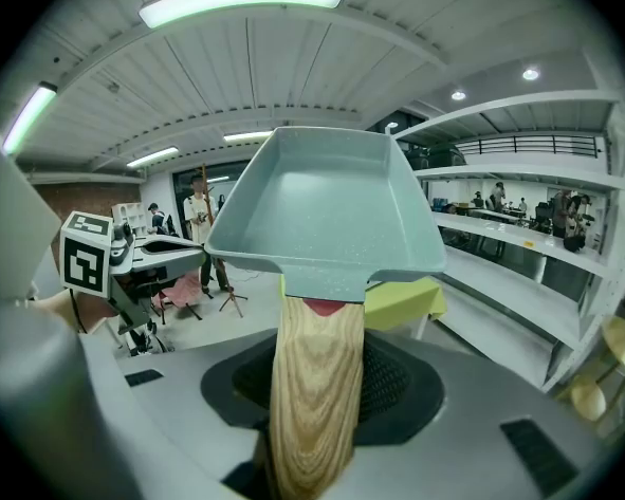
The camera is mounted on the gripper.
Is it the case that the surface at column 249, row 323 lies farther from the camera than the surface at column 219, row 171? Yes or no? No.
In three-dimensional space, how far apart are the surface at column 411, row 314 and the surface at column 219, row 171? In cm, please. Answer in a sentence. The distance separating the surface at column 411, row 314 and the surface at column 219, row 171 is roughly 541 cm.
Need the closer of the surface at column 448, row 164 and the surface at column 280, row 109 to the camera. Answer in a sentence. Of the surface at column 448, row 164 and the surface at column 280, row 109, the one in front from the camera's view is the surface at column 448, row 164.
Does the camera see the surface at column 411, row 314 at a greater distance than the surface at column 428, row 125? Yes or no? No.
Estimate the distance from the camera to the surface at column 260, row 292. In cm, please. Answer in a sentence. Relative to the camera, the surface at column 260, row 292 sits at a depth of 229 cm.
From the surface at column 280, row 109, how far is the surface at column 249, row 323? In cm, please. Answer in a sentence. The Euclidean distance from the surface at column 280, row 109 to the surface at column 249, row 323 measures 326 cm.
